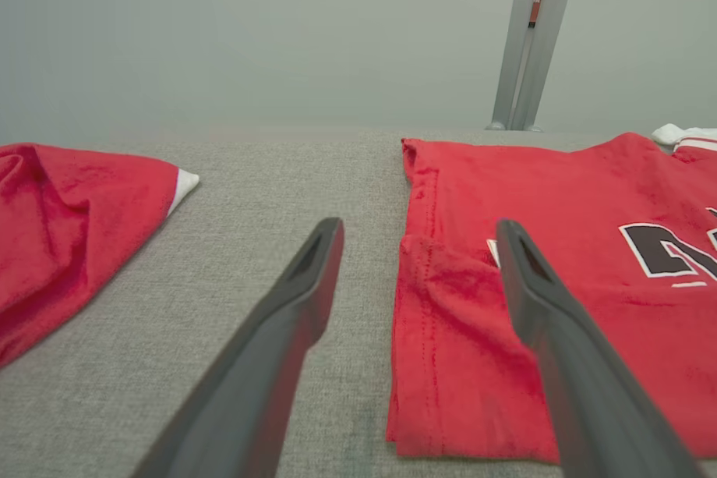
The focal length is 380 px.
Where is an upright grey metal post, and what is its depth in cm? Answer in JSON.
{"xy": [532, 37], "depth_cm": 59.5}
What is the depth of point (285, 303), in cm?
7.6
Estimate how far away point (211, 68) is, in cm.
61.9
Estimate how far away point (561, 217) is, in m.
0.25
